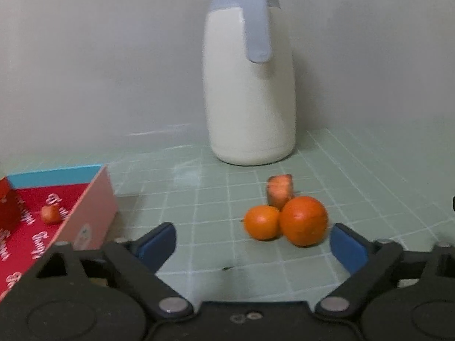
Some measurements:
the small orange fruit at (260, 221), width
(A) 1.7 centimeters
(B) 9.3 centimeters
(C) 3.0 centimeters
(D) 5.3 centimeters
(C) 3.0 centimeters
distance from camera to the red box at (85, 194)?
(A) 20.7 centimeters
(B) 11.1 centimeters
(A) 20.7 centimeters
Distance, the red box at (85, 194) to the small orange fruit at (260, 221)?
(A) 11.2 centimeters
(B) 15.7 centimeters
(B) 15.7 centimeters
